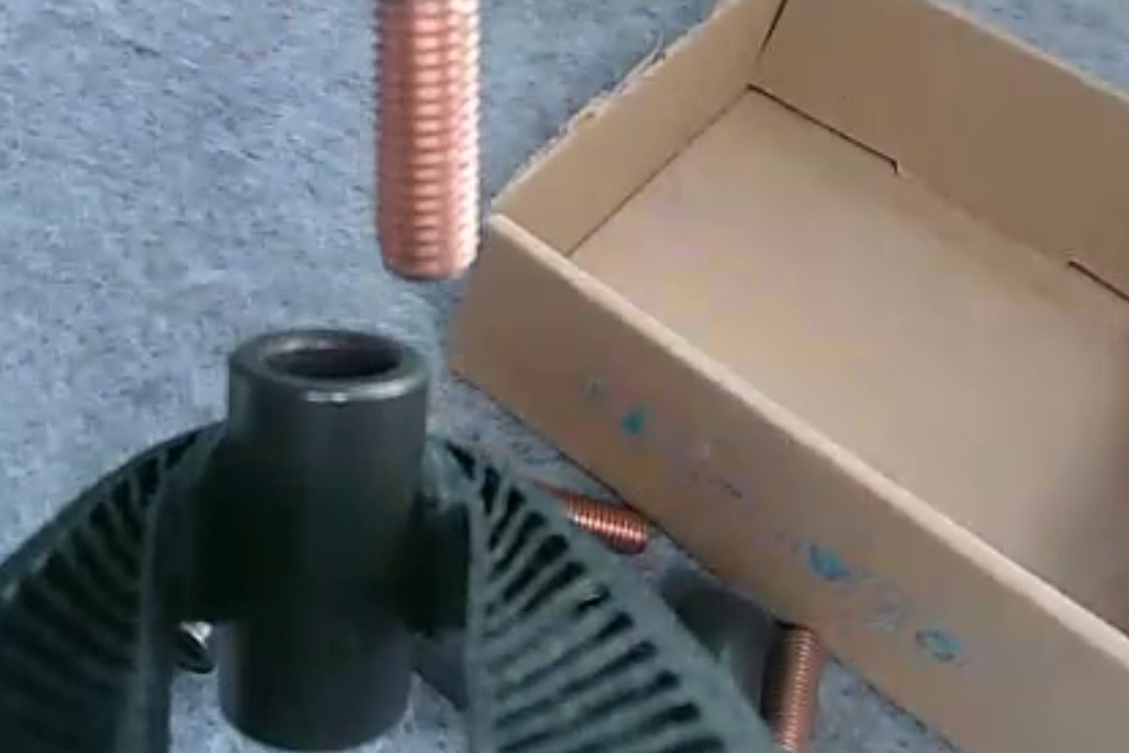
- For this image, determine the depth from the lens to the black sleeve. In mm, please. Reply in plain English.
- Its depth is about 108 millimeters.
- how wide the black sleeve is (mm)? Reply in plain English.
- I'd put it at 18 millimeters.
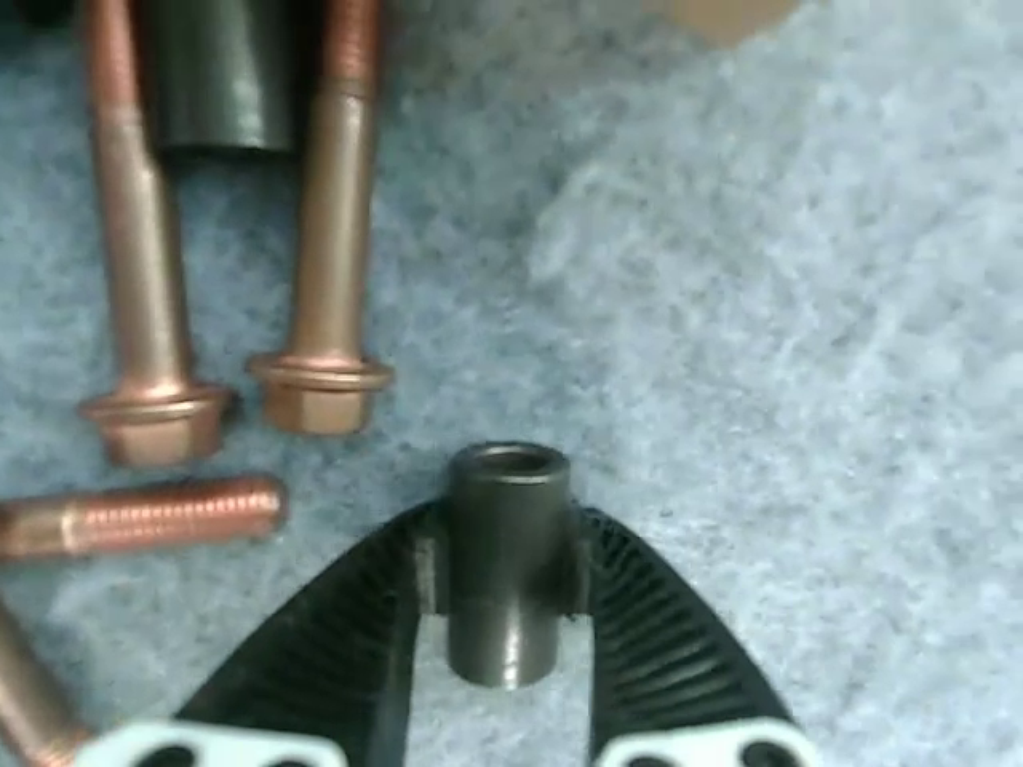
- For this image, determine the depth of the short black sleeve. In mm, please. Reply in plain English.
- Its depth is about 103 millimeters.
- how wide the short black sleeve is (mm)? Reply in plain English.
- I'd put it at 25 millimeters.
